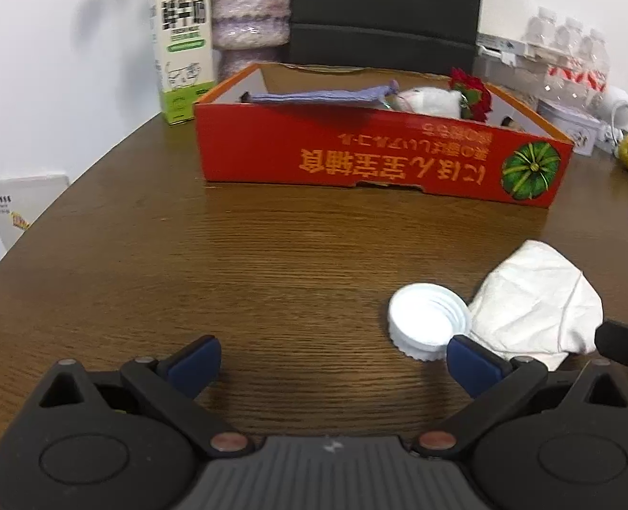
> Looking at this photo, what's the depth of the spot at (513, 412)? Tell me briefly.
Looks like 2.6 in.
> Which is closer to the camera if you compare the spot at (204, 115) and the spot at (278, 496)? Tell me briefly.
the spot at (278, 496)
> What's farther from the viewpoint: the spot at (204, 169) or the spot at (383, 399)? Answer in a sentence.
The spot at (204, 169) sits farther back.
